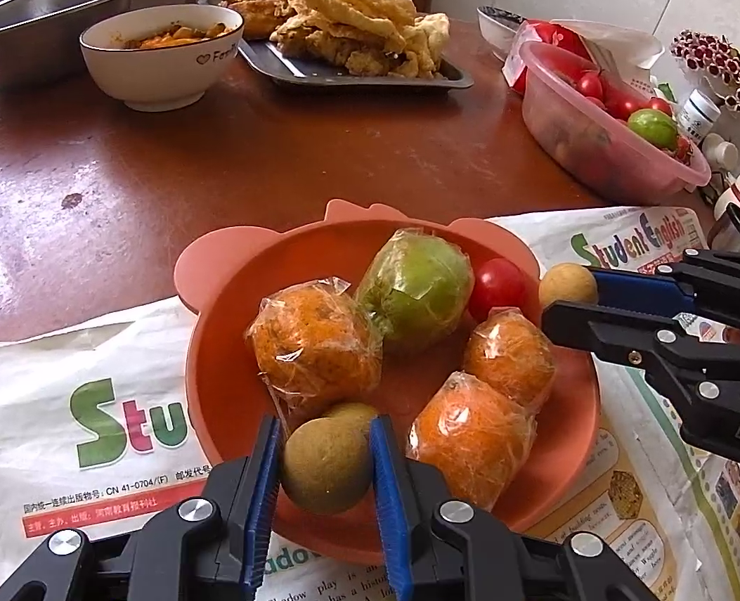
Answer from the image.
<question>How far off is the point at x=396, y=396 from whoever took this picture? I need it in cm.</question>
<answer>16.1cm, roughly.</answer>
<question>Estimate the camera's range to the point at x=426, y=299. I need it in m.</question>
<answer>About 0.148m from the camera.</answer>
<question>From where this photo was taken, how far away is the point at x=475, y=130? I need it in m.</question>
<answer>I'd say 0.329m.</answer>
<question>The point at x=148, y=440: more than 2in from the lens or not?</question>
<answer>Yes.</answer>
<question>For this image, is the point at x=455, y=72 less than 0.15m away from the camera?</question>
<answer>No.</answer>
